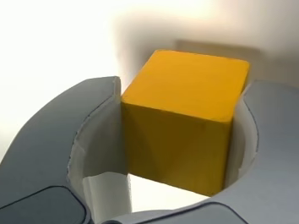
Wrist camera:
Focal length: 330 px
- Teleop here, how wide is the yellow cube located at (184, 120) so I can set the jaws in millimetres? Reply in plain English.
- I'd estimate 35 mm.
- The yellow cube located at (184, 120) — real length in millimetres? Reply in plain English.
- About 50 mm, I think.
